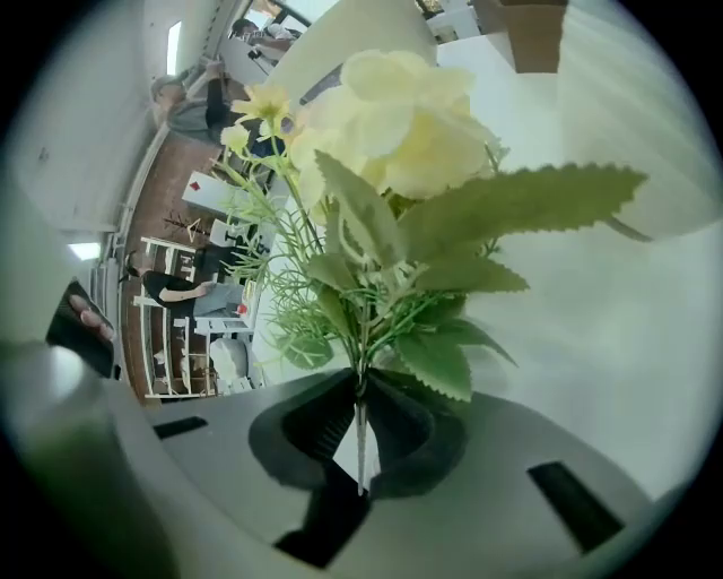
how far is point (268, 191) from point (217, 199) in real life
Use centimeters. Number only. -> 110.5
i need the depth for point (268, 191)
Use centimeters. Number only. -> 307.6
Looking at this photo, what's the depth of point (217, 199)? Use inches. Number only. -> 88.3
